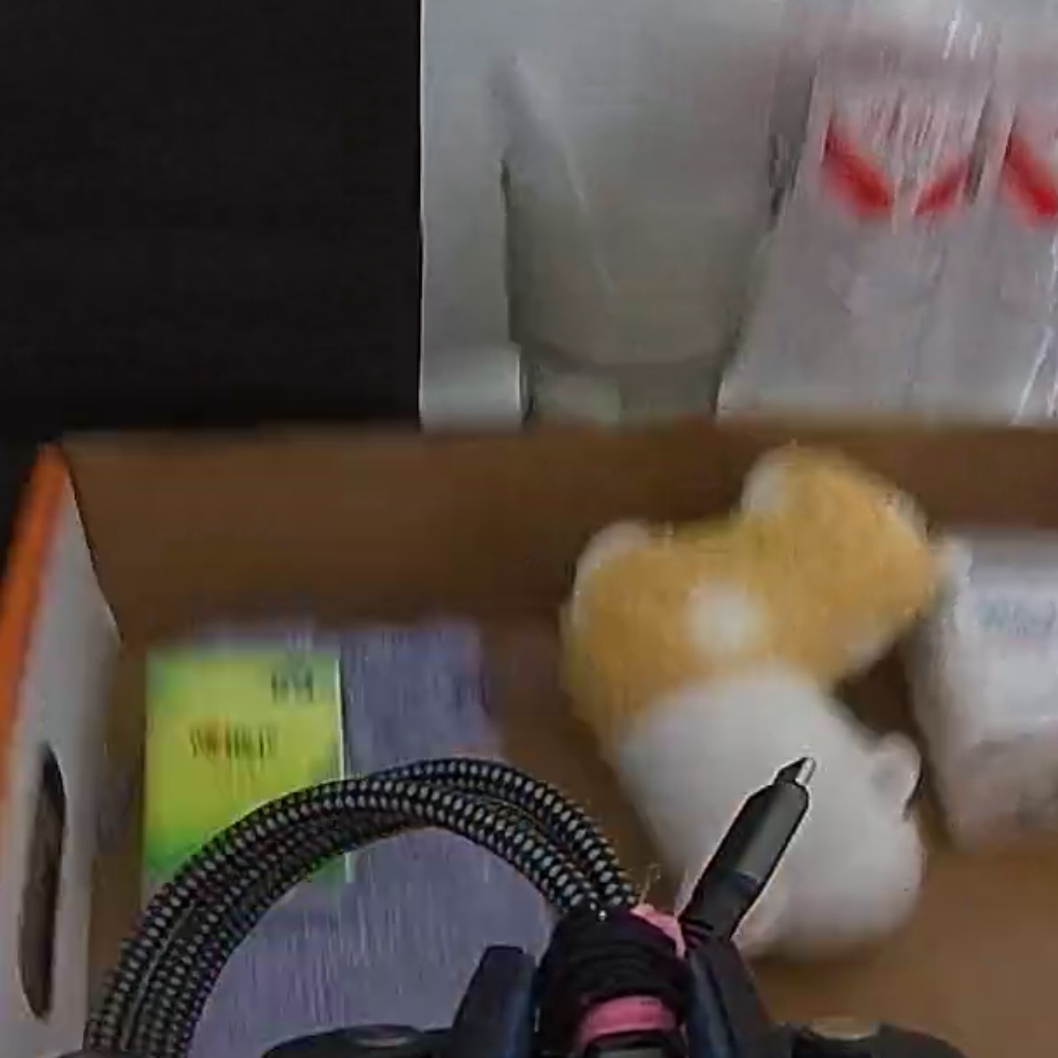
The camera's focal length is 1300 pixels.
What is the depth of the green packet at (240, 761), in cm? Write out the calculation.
Actual size ≈ 4.8 cm
Edges: (143, 765), (342, 757)
Size in the image = √((342 − 143)² + (765 − 757)²) = 199 px
Depth = focal length × actual size ÷ size in the image = 1300 × 4.8 ÷ 199 = 31.4 cm
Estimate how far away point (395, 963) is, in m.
0.283
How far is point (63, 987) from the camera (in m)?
0.258
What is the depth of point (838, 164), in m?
0.358
